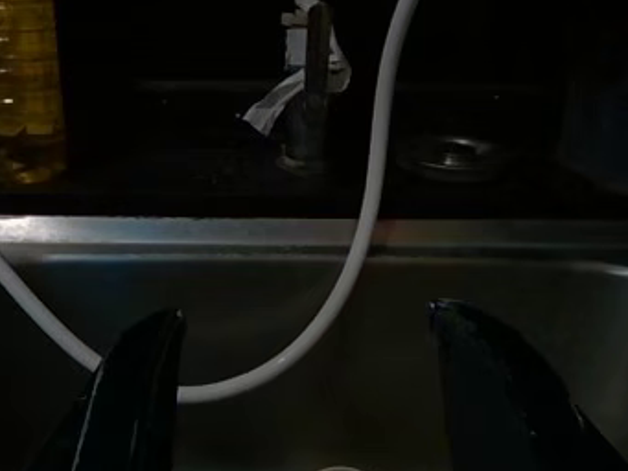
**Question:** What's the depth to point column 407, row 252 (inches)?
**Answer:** about 18.4 inches

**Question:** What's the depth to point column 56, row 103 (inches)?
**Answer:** about 18.4 inches

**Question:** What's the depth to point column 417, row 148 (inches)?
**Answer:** about 20.4 inches

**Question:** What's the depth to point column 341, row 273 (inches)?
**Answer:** about 17.9 inches

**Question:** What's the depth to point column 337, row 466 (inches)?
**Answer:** about 20.4 inches

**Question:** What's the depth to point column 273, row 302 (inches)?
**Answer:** about 18.8 inches

